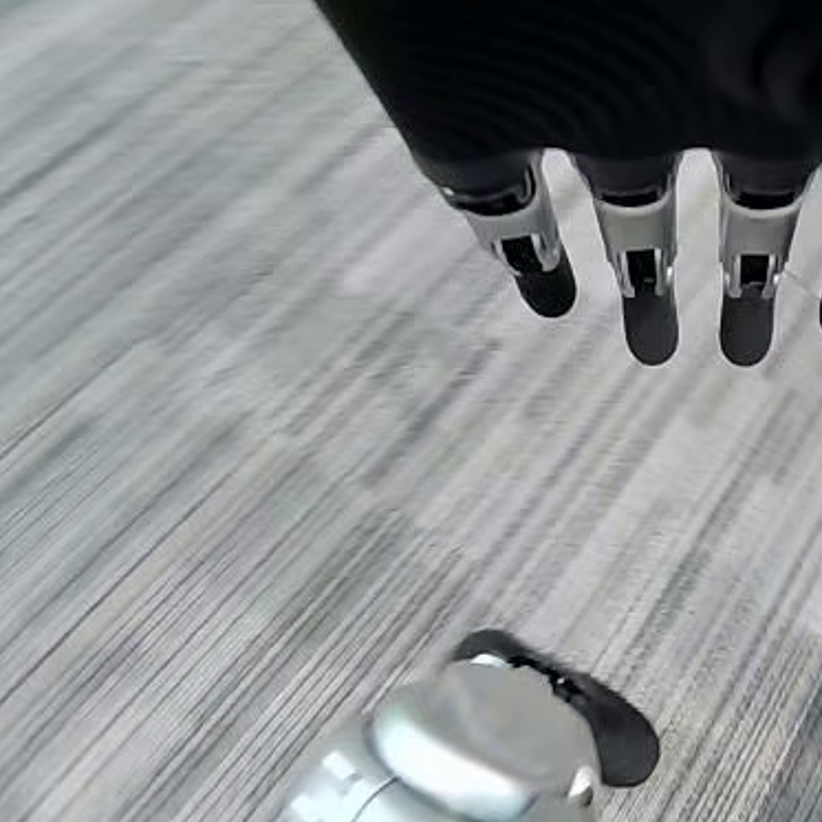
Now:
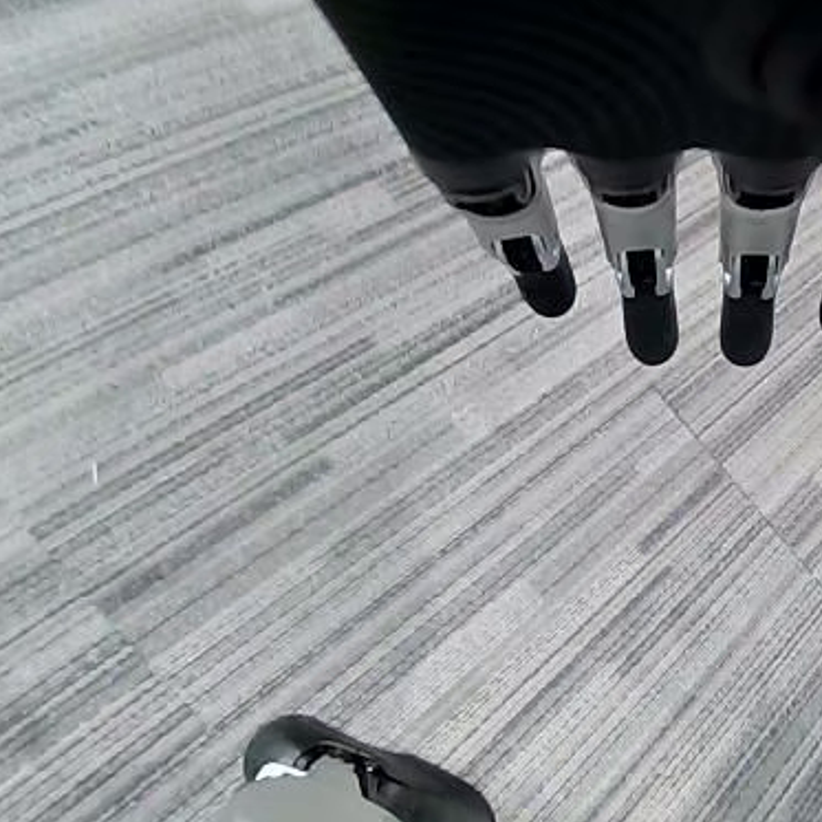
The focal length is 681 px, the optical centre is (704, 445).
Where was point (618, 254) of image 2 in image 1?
on the gripper
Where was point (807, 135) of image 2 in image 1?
on the gripper
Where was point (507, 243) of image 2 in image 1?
on the gripper
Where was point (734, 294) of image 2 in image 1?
on the gripper
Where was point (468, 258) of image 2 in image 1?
hidden
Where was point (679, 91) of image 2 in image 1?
on the gripper
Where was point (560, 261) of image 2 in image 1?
on the gripper
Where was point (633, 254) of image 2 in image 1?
on the gripper
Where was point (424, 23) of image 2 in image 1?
on the gripper
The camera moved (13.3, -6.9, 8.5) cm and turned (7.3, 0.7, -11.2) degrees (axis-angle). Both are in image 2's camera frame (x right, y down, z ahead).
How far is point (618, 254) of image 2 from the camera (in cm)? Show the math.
In image 1: it moves with the camera, so can't triangulate
Depth by eye ≈ 14.7 cm
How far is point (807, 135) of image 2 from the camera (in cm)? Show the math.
In image 1: it moves with the camera, so can't triangulate
Depth by eye ≈ 7.0 cm
